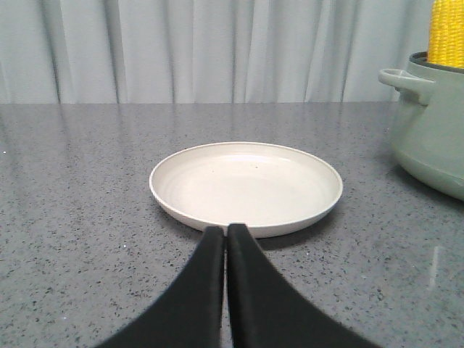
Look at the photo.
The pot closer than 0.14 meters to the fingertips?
No
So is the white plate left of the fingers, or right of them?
Right
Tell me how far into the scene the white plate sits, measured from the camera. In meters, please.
Around 0.392 meters
